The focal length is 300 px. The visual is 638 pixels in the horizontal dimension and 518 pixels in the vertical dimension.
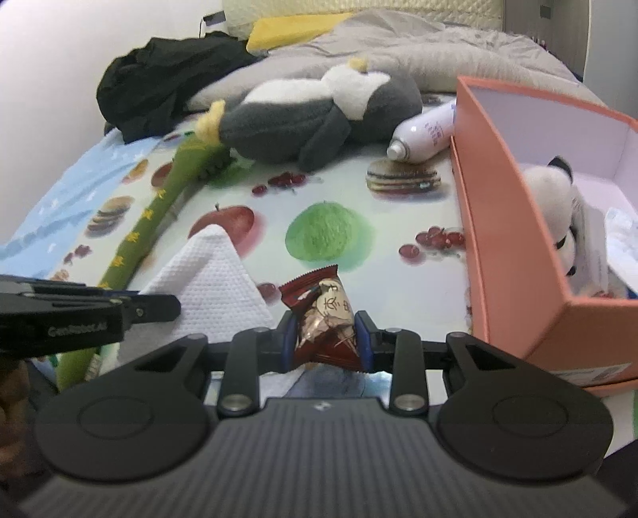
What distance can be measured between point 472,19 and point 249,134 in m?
1.899

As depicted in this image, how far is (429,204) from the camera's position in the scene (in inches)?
12.50

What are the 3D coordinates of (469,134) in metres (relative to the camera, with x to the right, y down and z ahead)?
(0.148, -0.114, 0.263)

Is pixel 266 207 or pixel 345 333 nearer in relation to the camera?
pixel 345 333

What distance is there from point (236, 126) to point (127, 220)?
0.226 metres

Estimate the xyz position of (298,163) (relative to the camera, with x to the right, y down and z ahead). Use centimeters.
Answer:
(-3.6, -11.3, 39.1)

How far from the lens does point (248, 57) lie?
0.817m

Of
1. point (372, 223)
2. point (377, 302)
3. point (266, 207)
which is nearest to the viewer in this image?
point (377, 302)

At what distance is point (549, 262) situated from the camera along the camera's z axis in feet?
0.311

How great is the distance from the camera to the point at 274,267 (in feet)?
0.917

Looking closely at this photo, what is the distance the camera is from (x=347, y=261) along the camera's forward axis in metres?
0.273

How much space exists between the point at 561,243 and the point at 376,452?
22.6 centimetres

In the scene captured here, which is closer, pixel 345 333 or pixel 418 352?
pixel 418 352

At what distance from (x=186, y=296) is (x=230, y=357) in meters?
0.150

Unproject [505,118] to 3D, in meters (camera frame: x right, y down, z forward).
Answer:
(0.244, -0.173, 0.319)

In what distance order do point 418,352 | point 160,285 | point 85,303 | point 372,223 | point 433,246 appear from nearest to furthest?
point 418,352 → point 85,303 → point 160,285 → point 433,246 → point 372,223

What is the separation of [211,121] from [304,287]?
0.974ft

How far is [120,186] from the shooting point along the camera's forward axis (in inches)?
18.41

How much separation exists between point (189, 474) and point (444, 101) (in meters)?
0.665

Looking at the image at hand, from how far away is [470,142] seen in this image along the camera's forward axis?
259mm

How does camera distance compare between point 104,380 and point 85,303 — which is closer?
point 104,380

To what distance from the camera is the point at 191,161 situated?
15.33 inches

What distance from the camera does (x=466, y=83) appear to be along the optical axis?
0.997 feet
